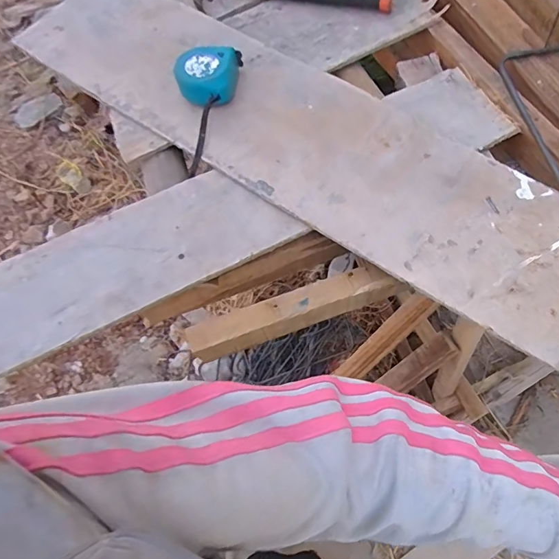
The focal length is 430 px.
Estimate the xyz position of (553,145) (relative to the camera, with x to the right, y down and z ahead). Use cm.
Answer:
(34.5, -16.9, 51.3)

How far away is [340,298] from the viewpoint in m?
0.512

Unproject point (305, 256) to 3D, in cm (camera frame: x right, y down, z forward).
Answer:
(3.9, -2.9, 58.6)

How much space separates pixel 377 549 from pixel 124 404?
4.139ft

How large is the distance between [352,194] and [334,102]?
164 millimetres

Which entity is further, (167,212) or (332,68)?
(332,68)

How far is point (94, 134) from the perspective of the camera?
2172 millimetres

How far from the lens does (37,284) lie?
1.910ft

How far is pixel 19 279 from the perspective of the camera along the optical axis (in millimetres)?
594

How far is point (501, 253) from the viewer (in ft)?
1.487

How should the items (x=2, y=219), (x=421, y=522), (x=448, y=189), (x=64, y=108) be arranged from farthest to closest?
1. (x=64, y=108)
2. (x=2, y=219)
3. (x=448, y=189)
4. (x=421, y=522)

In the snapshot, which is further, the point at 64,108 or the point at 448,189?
the point at 64,108

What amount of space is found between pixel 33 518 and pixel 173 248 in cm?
42.1

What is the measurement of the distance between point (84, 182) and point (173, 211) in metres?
1.783

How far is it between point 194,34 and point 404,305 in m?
0.581

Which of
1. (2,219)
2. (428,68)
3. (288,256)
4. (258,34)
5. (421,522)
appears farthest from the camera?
(2,219)

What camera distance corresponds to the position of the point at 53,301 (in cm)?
56.2

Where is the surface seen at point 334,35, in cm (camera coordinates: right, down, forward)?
(9.1, -36.3, 68.6)

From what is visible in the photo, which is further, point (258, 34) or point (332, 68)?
point (258, 34)

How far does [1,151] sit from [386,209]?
235.1 cm

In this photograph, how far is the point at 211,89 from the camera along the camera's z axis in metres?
0.631

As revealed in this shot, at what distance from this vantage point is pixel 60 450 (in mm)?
198

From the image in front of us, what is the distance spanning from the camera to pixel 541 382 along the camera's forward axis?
1263mm
